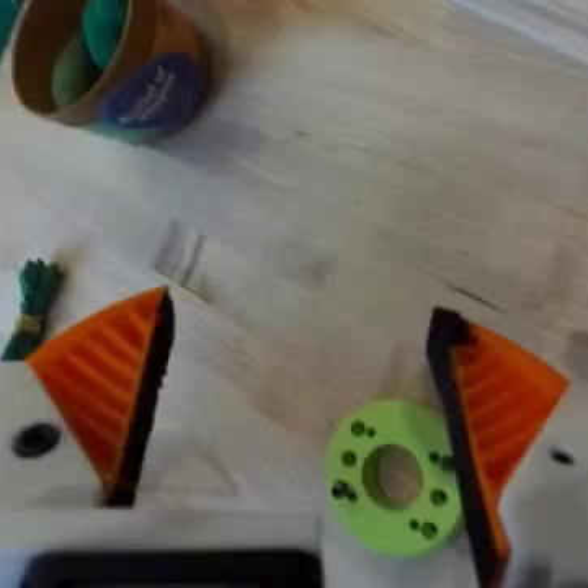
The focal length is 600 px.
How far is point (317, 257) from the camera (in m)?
0.414
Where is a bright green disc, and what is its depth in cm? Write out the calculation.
Pixel: (404, 531)
Edge pixels: (376, 402), (404, 556)
Span in the image = √((404 - 376)² + (556 - 402)²) = 157 px
Physical span ≈ 8.6 cm
Depth = focal length · physical span / span in the image = 600 · 8.6 / 157 = 32.9 cm
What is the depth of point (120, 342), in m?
0.176
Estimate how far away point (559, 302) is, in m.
0.328
